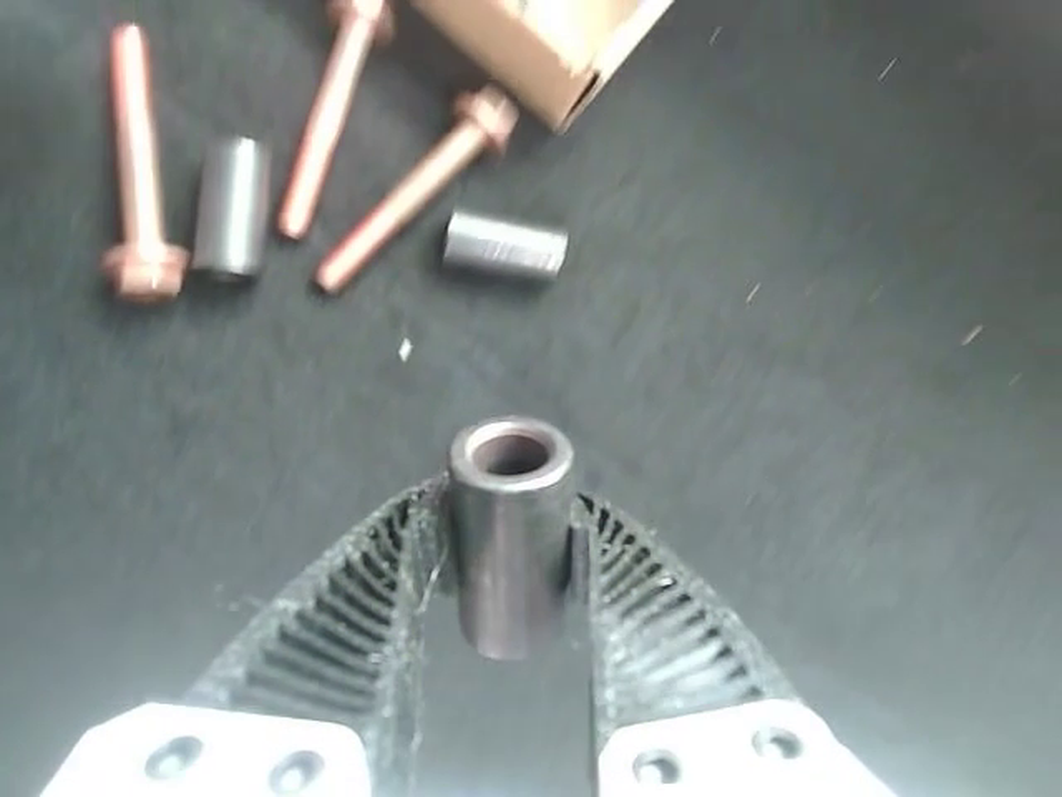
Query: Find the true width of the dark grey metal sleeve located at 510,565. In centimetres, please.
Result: 1.9 cm wide.
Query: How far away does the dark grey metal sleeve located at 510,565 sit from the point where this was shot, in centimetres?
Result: The depth is 11.6 cm.
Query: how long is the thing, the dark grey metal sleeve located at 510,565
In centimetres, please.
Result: I make the dark grey metal sleeve located at 510,565 about 4.1 cm.
